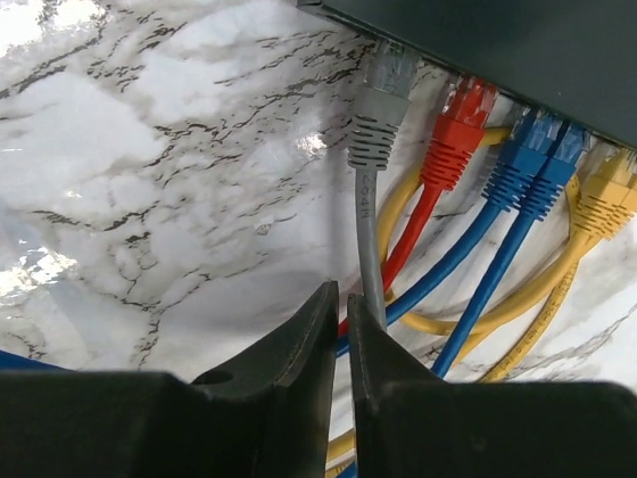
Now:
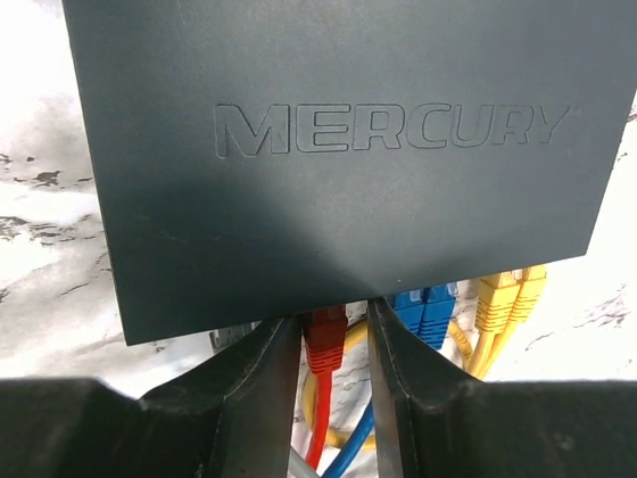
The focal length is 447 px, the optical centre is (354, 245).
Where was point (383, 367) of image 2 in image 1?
on the gripper
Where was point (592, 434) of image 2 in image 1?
on the gripper
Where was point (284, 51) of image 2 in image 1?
out of view
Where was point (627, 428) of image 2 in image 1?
on the gripper
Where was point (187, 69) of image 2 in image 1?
out of view
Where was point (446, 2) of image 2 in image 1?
out of view
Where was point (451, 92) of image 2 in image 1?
out of view
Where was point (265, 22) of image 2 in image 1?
out of view
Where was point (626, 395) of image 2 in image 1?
on the gripper
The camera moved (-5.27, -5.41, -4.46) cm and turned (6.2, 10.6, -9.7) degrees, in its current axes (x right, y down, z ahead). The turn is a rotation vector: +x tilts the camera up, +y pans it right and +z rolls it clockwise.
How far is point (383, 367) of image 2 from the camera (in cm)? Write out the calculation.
In image 1: it moves with the camera, so can't triangulate
Depth by eye ≈ 9.0 cm
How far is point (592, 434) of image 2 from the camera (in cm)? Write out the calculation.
In image 1: it moves with the camera, so can't triangulate
Depth by eye ≈ 3.1 cm
